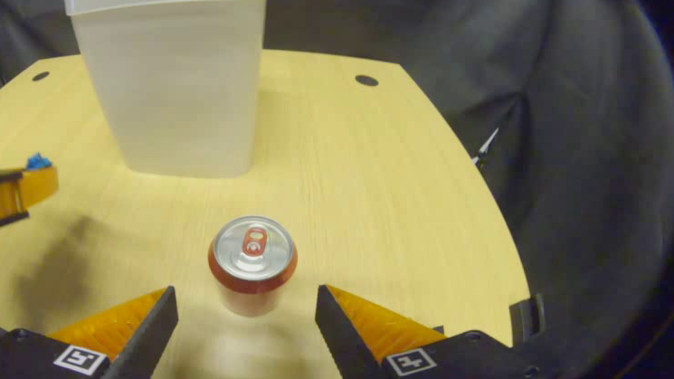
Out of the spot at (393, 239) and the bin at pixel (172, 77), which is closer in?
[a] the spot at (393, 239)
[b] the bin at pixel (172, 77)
[b]
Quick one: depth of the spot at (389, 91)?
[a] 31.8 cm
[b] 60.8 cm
[b]
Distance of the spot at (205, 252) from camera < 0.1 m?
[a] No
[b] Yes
[a]
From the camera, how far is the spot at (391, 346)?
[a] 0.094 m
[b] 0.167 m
[a]
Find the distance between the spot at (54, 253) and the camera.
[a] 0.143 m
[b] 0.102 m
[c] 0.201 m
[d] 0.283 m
[c]
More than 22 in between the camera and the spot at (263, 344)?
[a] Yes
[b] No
[b]
